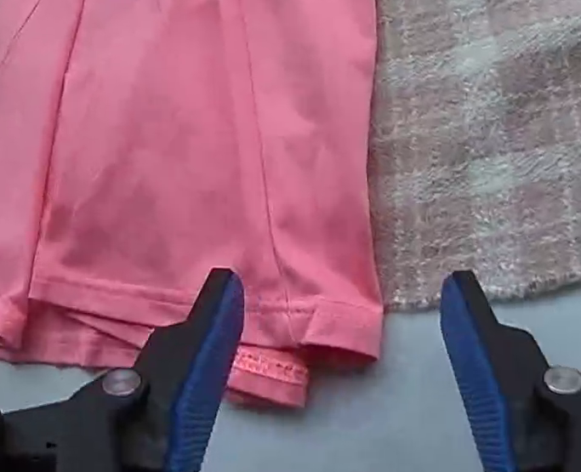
Query: Give me the depth of the spot at pixel <70, 172>. (Unit: mm)
Result: approximately 193 millimetres
Query: Work out how far the spot at pixel <175, 424> is from the camera's viewpoint. (Unit: mm)
Result: approximately 75 millimetres
Query: Can you measure the spot at pixel <70, 172> to the spot at pixel <572, 397>, in mm?
Result: approximately 185 millimetres
Query: The spot at pixel <273, 165> — depth, in mm?
Result: approximately 149 millimetres
Query: How far from the camera would you say the spot at pixel <464, 412> is, in mm?
Result: approximately 123 millimetres
